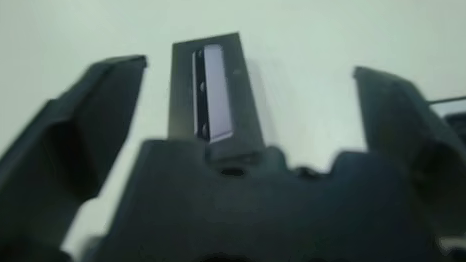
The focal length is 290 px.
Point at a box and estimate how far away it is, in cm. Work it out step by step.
Position in the image: (213, 110)
Opposite edges: (169, 108), (252, 93)
Apparent span = sqrt((252 - 169)^2 + (108 - 93)^2) = 84 px
Actual span ≈ 5.3 cm
Distance = focal length * actual span / apparent span = 290 * 5.3 / 84 = 18.3 cm
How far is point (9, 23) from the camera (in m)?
0.34
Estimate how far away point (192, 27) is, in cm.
28.7
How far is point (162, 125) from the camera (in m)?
0.20
